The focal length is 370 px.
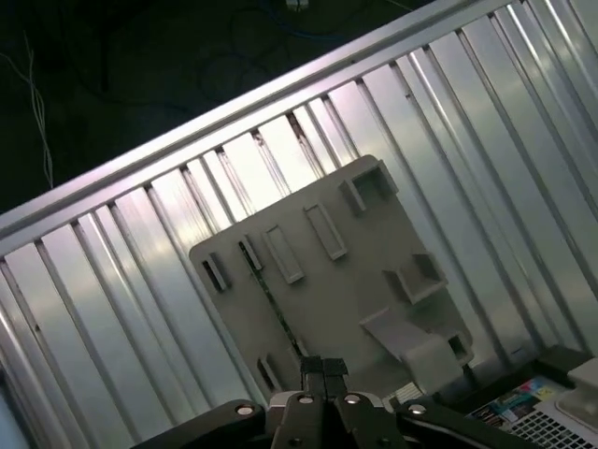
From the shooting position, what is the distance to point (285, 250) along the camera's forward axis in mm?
350

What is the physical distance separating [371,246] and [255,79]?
97.7 cm

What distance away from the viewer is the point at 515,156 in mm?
376

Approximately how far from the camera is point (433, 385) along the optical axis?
0.729 ft

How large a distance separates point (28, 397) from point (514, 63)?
23.25 inches

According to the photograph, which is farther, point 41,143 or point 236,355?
point 41,143

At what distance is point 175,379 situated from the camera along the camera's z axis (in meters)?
0.359

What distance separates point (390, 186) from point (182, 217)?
0.201 meters

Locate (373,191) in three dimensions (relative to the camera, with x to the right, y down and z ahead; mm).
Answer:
(74, -38, 364)

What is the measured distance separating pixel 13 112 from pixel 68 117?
6.93 inches

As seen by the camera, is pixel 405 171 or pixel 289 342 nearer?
pixel 289 342

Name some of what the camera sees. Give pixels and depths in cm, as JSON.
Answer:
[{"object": "grey holder", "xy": [374, 225], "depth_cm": 36.2}]

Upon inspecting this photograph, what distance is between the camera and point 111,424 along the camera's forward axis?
0.355m

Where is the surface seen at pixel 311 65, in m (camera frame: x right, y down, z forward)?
(0.014, -0.166, 0.373)

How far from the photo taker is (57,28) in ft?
3.834

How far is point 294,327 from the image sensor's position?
0.355m

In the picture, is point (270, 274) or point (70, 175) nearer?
point (270, 274)

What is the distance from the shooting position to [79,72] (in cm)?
116.6
